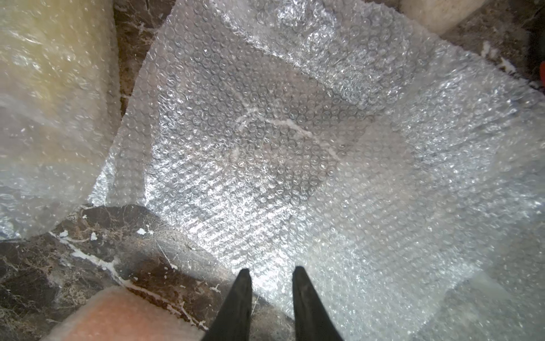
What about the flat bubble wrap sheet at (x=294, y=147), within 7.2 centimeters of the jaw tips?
no
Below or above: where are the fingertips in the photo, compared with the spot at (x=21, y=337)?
above
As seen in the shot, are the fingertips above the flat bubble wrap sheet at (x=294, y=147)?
no
